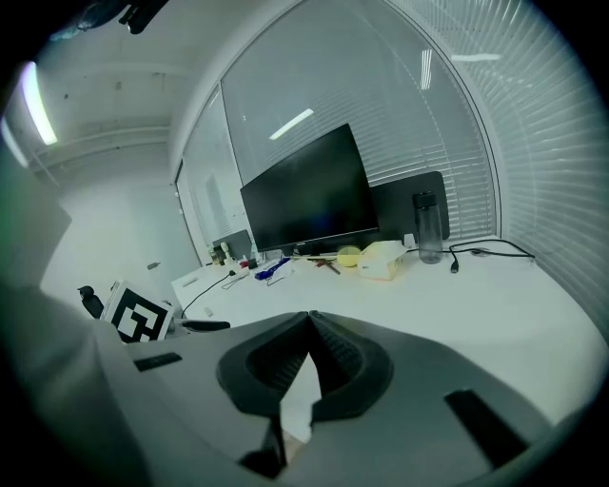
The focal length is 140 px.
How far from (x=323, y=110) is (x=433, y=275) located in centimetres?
74.7

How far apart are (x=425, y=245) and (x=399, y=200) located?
184mm

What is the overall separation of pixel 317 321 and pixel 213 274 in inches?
47.74

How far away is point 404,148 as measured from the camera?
1.338 feet

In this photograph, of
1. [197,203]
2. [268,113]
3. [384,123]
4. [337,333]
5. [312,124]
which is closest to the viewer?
[337,333]

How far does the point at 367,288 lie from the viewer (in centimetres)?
34.2

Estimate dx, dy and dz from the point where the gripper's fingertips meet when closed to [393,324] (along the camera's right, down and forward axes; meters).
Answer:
(0.160, 0.094, 0.104)

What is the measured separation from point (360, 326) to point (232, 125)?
4.339 feet

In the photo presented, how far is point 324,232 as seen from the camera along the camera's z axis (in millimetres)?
517

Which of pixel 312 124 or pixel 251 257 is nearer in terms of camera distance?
pixel 312 124

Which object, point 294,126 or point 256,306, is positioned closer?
point 256,306

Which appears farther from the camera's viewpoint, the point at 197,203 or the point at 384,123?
the point at 197,203

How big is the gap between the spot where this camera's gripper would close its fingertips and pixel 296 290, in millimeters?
360

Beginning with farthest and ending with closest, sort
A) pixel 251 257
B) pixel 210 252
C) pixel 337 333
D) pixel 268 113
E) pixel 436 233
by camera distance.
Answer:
pixel 210 252, pixel 251 257, pixel 268 113, pixel 436 233, pixel 337 333

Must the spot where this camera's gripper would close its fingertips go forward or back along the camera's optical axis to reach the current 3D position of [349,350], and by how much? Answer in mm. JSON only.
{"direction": "back", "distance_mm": 45}

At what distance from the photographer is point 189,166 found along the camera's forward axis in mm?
1483

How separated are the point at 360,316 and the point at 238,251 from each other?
3.703 feet

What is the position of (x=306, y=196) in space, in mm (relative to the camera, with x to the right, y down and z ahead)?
(1, -166, 514)

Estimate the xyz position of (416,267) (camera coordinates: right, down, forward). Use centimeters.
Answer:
(30.5, 7.3, 34.0)

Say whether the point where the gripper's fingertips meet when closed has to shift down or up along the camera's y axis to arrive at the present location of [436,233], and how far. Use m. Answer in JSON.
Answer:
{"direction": "up", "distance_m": 0.074}

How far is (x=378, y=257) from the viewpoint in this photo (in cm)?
34.0

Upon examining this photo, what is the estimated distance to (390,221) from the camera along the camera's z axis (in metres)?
0.468

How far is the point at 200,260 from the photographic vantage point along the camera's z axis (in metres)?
2.359

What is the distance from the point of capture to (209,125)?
1015 millimetres

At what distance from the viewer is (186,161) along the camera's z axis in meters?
1.499

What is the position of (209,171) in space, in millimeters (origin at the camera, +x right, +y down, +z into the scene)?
(-979, -710, 1214)

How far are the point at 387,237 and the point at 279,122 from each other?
30.92 inches
